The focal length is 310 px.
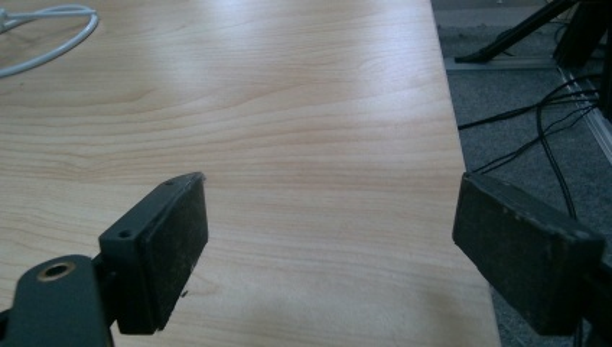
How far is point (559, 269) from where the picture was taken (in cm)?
6.3

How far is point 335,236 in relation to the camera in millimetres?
135

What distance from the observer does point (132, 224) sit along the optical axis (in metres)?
0.07

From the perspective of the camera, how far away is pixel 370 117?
0.583 feet

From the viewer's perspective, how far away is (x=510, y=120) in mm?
1065

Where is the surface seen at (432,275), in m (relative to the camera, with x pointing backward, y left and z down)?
(-0.119, -0.048, 0.039)

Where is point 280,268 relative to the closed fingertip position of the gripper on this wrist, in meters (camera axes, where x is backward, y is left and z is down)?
(-0.017, 0.019, 0.033)

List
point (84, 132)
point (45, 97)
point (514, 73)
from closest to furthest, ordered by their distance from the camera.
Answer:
point (84, 132)
point (45, 97)
point (514, 73)

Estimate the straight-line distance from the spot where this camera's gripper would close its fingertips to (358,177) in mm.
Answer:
44

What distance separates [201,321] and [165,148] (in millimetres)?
106

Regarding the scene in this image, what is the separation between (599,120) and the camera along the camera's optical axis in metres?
1.00

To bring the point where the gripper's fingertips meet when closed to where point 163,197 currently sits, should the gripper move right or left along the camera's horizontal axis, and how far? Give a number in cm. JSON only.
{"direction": "left", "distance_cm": 4.5}

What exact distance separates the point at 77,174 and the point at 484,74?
4.596 feet

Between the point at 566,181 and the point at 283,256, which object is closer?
the point at 283,256

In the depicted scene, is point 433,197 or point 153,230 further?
point 433,197

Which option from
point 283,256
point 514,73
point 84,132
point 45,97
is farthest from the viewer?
point 514,73

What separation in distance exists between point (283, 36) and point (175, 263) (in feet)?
0.71

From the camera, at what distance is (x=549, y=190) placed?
890 mm

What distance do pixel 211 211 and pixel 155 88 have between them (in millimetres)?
127

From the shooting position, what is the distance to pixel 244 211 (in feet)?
0.49

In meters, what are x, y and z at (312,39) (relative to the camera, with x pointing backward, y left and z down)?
(-0.240, -0.005, -0.102)

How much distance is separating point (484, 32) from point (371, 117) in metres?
1.54

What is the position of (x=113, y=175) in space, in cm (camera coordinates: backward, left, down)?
(-17.7, 10.9, 0.1)

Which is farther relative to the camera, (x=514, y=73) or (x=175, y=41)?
(x=514, y=73)

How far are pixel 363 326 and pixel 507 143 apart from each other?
1.11 metres

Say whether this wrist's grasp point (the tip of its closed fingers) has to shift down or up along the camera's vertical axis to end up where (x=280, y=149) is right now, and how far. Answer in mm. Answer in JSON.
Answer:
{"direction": "up", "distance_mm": 19}

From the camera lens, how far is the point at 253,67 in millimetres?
227
